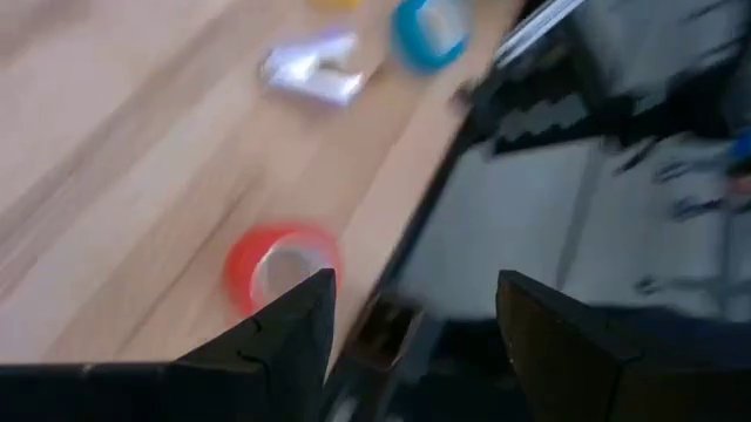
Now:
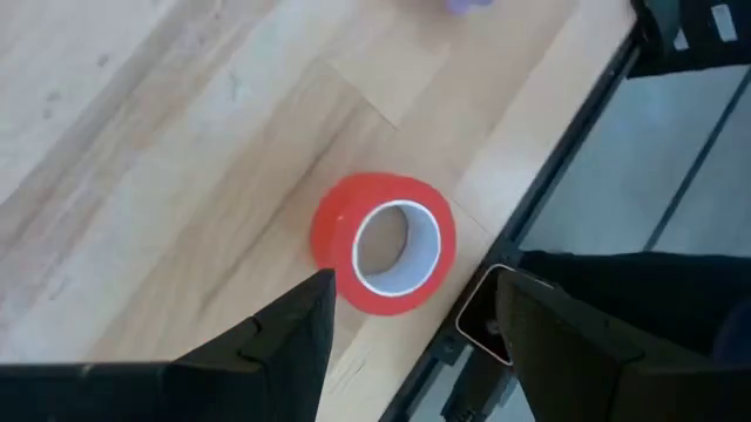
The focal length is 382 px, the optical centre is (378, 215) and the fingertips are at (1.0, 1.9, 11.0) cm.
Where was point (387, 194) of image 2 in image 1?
[288, 236]
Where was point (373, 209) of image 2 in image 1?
[277, 248]
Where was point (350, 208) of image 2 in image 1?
[257, 249]
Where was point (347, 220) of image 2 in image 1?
[256, 258]
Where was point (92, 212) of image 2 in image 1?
[25, 270]
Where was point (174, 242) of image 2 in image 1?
[99, 288]
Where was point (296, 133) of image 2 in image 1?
[209, 196]
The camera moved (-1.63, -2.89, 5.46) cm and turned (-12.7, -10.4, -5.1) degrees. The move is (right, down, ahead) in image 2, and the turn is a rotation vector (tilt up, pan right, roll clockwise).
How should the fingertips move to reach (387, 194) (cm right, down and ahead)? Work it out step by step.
In image 1: (288, 236)
Lens distortion: small
With the camera's turn undone = (288, 236) rotated by (12.7, 10.4, 5.1) degrees = (361, 146)
Parallax in y = 146 - 194 = -48 px
Pixels from centre = 146 - 215 = -69 px
Depth = (focal length * move down - pixels from centre * move ahead) / parallax = (382 * (-2.89) - (-69) * 5.46) / (-48) = (-1103.98 - (-376.74)) / (-48) = -727.24 / (-48) = 15.2 cm
Right of the camera = (x - centre x) * depth / focal length = (387 - 378) * 15.2 / 382 = 0.4 cm
Down from the camera = (y - centre y) * depth / focal length = (194 - 215) * 15.2 / 382 = -0.8 cm
Offset = (right, down, depth) - fingertips = (0.4, -0.8, 15.2) - (1.0, 1.9, 11.0) = (-0.6, -2.7, 4.2) cm
Is that point where the fingertips would close? no
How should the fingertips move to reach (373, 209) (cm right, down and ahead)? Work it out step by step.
In image 1: (277, 248)
Lens distortion: small
With the camera's turn undone = (277, 248) rotated by (12.7, 10.4, 5.1) degrees = (350, 157)
Parallax in y = 157 - 209 = -52 px
Pixels from centre = 157 - 215 = -58 px
Depth = (focal length * move down - pixels from centre * move ahead) / parallax = (382 * (-2.89) - (-58) * 5.46) / (-52) = (-1103.98 - (-316.68)) / (-52) = -787.3 / (-52) = 15.1 cm
Right of the camera = (x - centre x) * depth / focal length = (373 - 378) * 15.1 / 382 = -0.2 cm
Down from the camera = (y - centre y) * depth / focal length = (209 - 215) * 15.1 / 382 = -0.2 cm
Offset = (right, down, depth) - fingertips = (-0.2, -0.2, 15.1) - (1.0, 1.9, 11.0) = (-1.2, -2.1, 4.1) cm
Is that point where the fingertips would close? no
